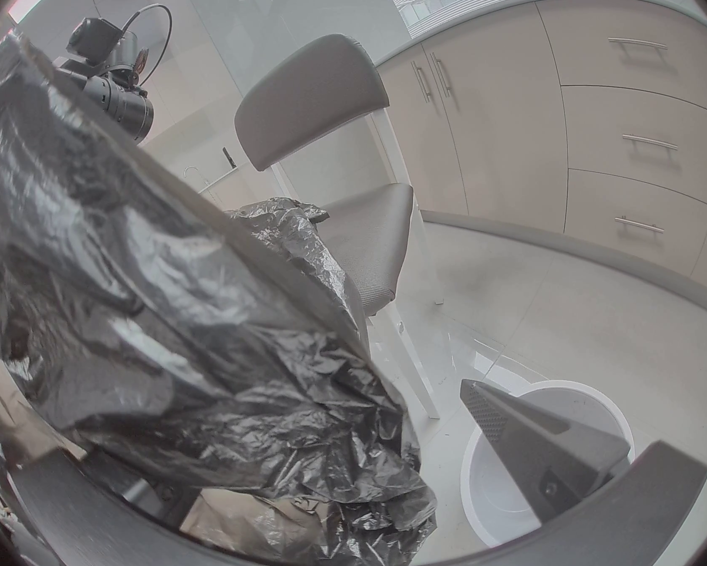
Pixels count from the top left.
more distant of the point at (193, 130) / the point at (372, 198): The point at (193, 130)
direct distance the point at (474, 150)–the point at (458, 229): 42.3 centimeters
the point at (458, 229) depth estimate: 96.3 centimeters
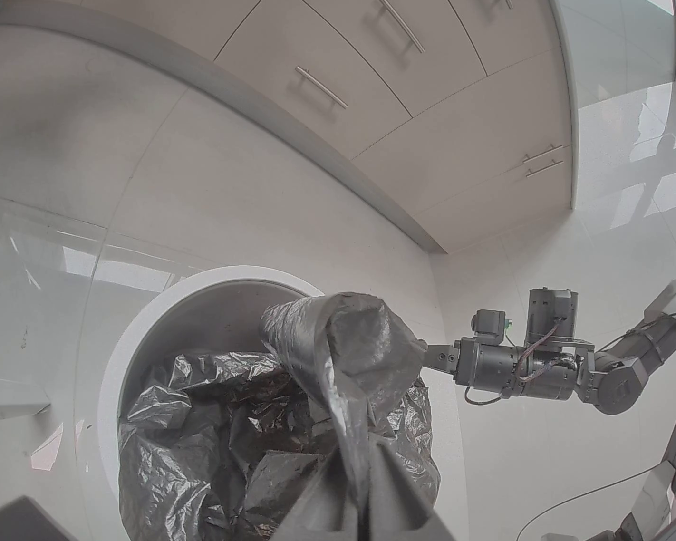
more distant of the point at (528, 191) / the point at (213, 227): The point at (528, 191)
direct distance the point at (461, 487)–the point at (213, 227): 132.3 centimeters
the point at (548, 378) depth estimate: 18.4 centimeters
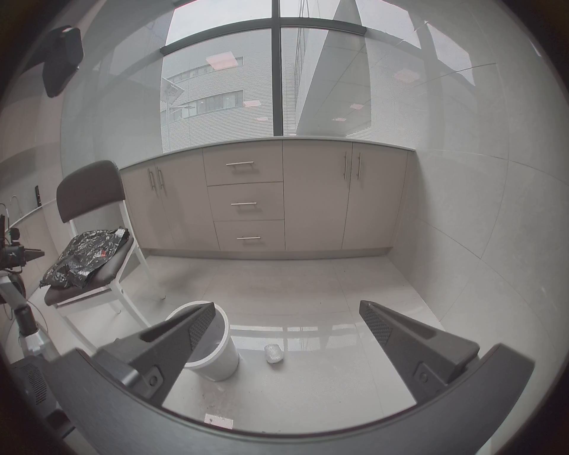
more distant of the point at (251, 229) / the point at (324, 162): The point at (251, 229)
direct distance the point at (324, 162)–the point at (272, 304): 79.1 centimeters
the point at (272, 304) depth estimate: 74.7 centimeters
